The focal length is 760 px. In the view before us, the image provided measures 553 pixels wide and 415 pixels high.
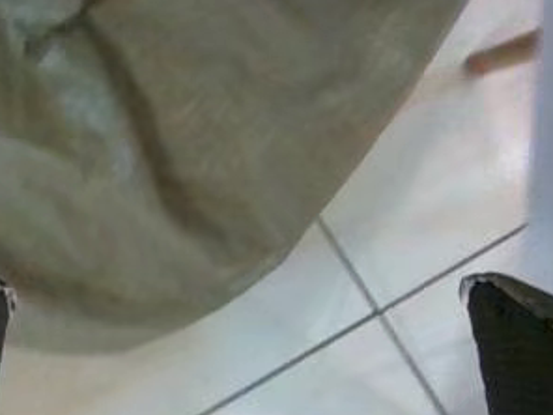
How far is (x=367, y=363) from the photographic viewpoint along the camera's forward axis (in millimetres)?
685

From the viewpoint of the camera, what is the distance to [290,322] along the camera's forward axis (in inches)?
27.77

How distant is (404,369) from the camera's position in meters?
0.680

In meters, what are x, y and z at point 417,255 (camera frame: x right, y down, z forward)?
(0.125, 0.043, 0.703)

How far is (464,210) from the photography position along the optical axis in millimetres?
706

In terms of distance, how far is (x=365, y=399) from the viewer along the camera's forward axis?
676 mm

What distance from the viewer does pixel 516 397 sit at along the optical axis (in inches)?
4.04

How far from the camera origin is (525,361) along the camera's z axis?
100mm

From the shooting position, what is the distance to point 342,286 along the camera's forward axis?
0.712 meters

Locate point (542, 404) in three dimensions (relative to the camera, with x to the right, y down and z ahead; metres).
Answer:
(0.032, 0.024, 0.095)

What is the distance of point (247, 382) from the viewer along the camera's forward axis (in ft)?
2.271
